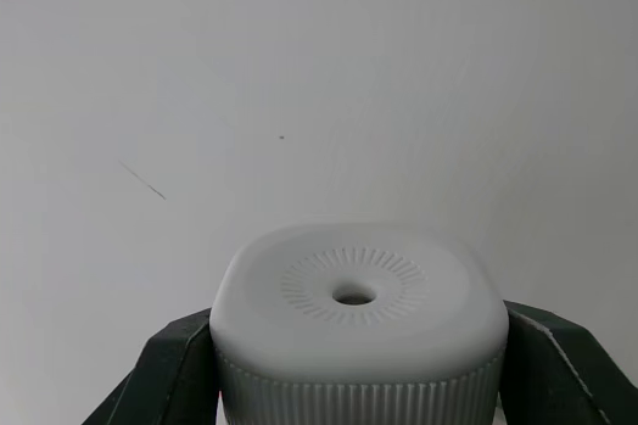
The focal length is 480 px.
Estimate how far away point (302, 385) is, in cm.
7.4
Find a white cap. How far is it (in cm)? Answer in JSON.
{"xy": [359, 334], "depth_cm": 7.8}
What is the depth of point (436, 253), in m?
0.103
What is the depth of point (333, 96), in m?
0.238
